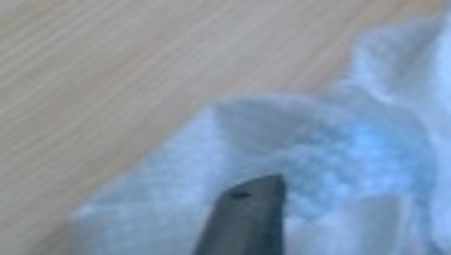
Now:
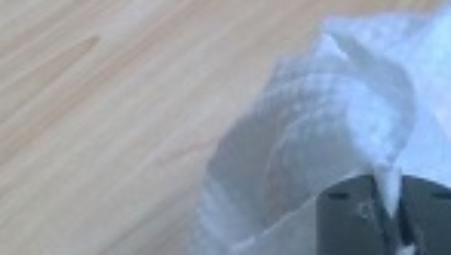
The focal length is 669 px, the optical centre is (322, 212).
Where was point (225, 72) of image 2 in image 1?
out of view
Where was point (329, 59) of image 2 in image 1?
moved
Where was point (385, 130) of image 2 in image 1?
moved
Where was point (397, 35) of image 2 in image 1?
moved
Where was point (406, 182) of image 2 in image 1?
moved
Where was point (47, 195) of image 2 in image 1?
out of view
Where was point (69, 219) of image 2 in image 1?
out of view
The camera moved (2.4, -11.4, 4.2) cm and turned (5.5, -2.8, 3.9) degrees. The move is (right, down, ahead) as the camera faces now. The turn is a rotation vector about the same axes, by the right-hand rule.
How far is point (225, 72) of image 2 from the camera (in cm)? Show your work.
In image 1: out of view, so can't triangulate
Estimated depth ≈ 25.4 cm
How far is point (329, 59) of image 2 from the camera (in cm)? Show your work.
In image 1: it moved, so can't triangulate
Estimated depth ≈ 12.3 cm
